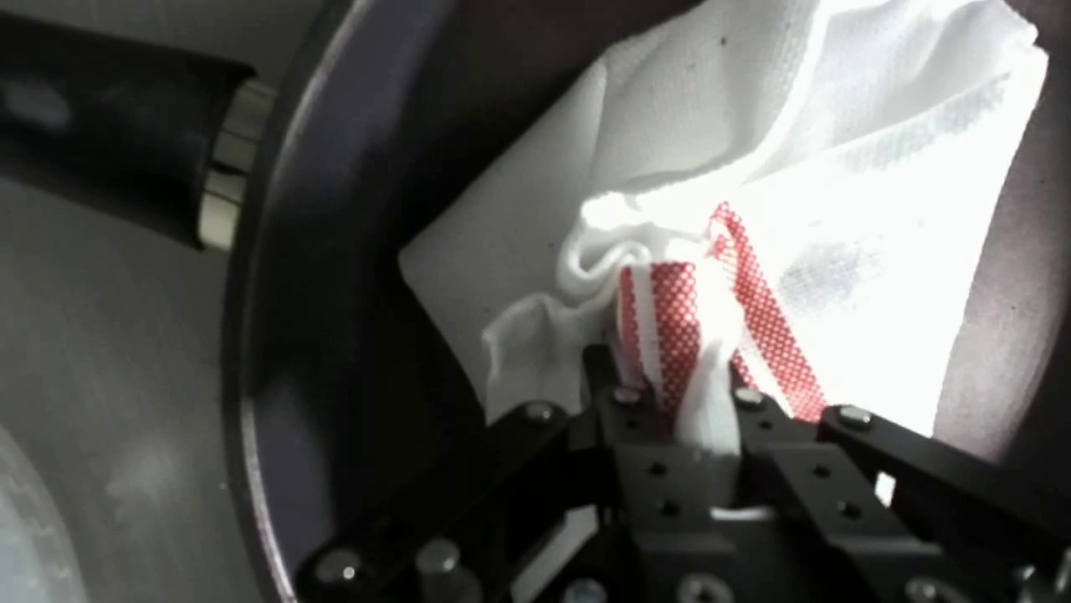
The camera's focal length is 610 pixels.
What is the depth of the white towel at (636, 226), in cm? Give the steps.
True span ≈ 15.2 cm
Opposite edges: (430, 226), (987, 226)
Apparent span = 987 - 430 = 557 px
Depth = focal length · true span / apparent span = 610 · 15.2 / 557 = 16.6 cm
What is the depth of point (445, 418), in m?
0.20
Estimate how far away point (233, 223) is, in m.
0.13
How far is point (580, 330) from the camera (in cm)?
16.0
